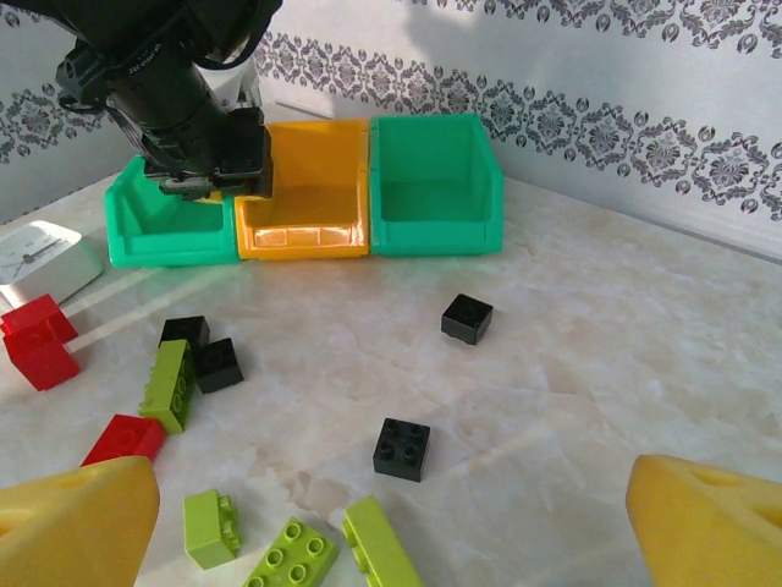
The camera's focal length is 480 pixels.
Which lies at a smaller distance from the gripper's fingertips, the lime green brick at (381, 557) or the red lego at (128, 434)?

lime green brick

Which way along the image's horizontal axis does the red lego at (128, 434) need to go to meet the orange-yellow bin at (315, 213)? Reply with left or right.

right

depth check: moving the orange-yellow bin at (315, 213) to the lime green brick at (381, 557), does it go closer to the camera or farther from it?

closer

